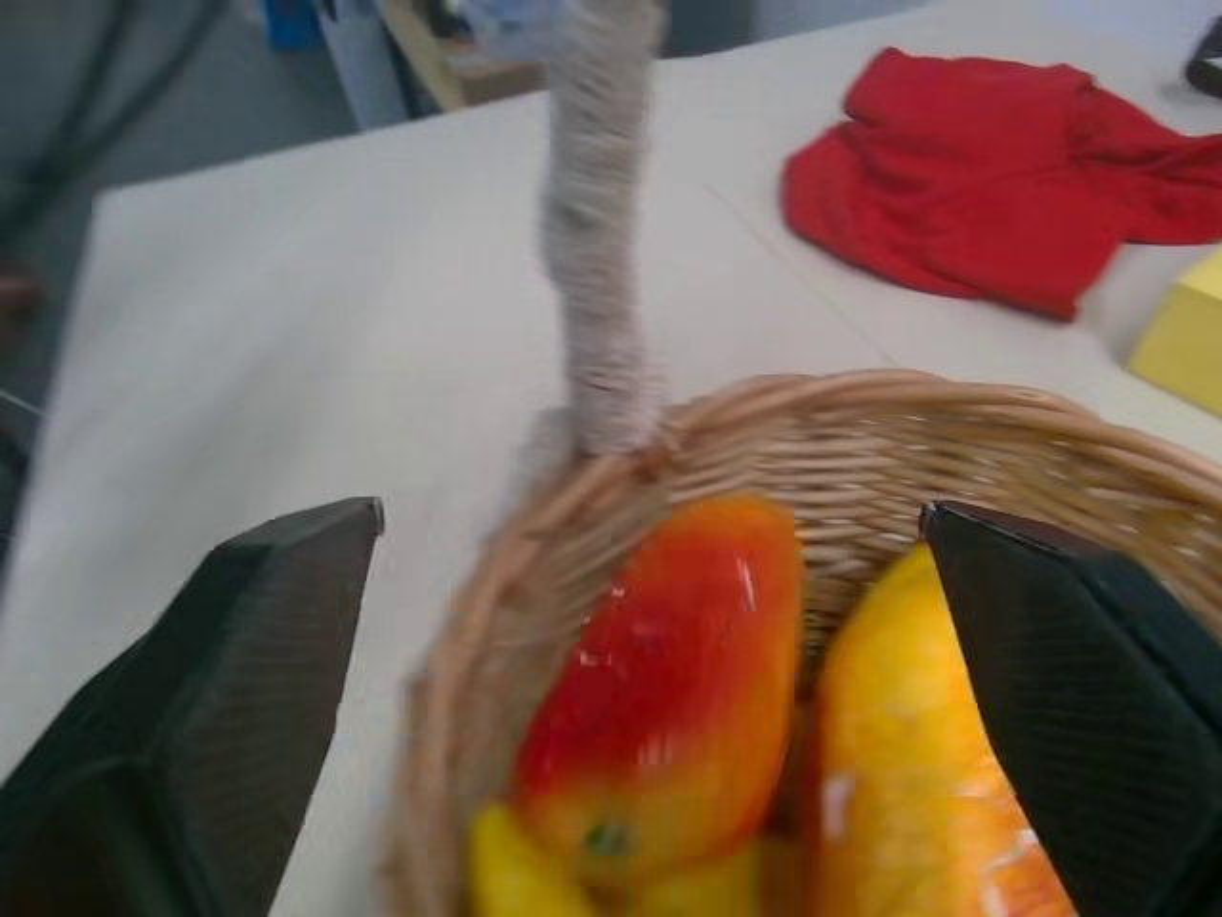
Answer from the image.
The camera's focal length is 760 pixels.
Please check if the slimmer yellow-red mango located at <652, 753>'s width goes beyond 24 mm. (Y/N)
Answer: Y
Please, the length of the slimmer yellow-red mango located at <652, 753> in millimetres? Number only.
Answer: 97
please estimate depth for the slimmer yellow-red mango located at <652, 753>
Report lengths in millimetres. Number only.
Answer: 150
